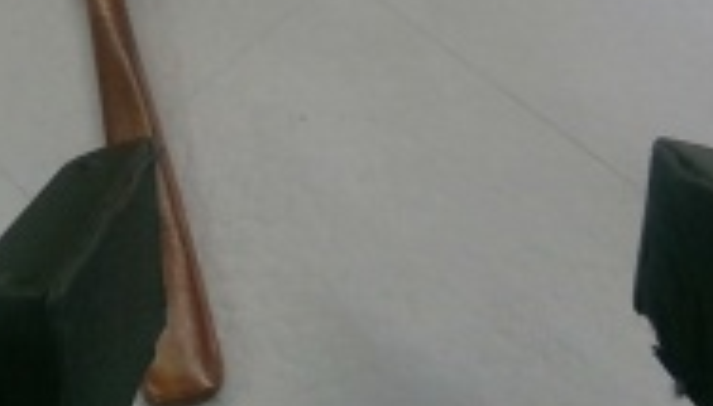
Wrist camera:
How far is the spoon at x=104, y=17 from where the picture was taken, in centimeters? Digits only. 19.0
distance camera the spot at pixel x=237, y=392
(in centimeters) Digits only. 16.1
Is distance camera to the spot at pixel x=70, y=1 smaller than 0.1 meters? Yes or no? no
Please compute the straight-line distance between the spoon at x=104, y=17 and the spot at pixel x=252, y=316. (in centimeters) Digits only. 8.0
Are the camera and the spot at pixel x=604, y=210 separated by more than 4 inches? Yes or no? yes
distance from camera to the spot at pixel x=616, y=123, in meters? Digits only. 0.188
